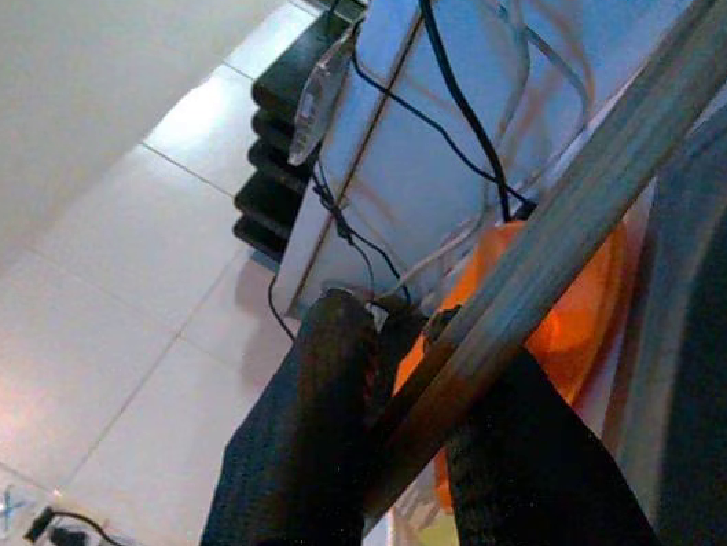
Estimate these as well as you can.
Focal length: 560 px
Q1. whats closer to the camera the point at column 331, row 58 or the point at column 469, row 7
(A) the point at column 331, row 58
(B) the point at column 469, row 7
A1. B

Q2. Say the depth of the point at column 547, row 432.
(A) 3.8 in
(B) 1.9 in
(C) 5.4 in
(D) 2.7 in
A2. D

Q3. Of the two, the point at column 538, row 299 and the point at column 315, row 281, which one is farther back?
(A) the point at column 315, row 281
(B) the point at column 538, row 299
A3. A

Q4. Checking: how far is the point at column 88, row 250 from my camera right now?
(A) 16.7 in
(B) 34.9 in
A4. B

Q5. Can you tell how far the point at column 184, row 123 is from the camera?
(A) 26.4 in
(B) 40.7 in
A5. B

